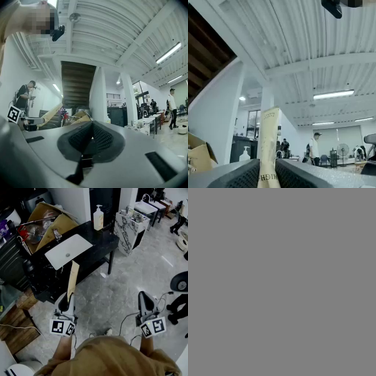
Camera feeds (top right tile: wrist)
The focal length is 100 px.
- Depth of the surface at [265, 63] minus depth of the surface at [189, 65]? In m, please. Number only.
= 0.91
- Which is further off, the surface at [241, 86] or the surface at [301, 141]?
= surface at [301, 141]
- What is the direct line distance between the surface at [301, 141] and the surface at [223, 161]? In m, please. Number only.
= 5.99
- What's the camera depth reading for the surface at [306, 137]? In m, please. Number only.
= 6.12
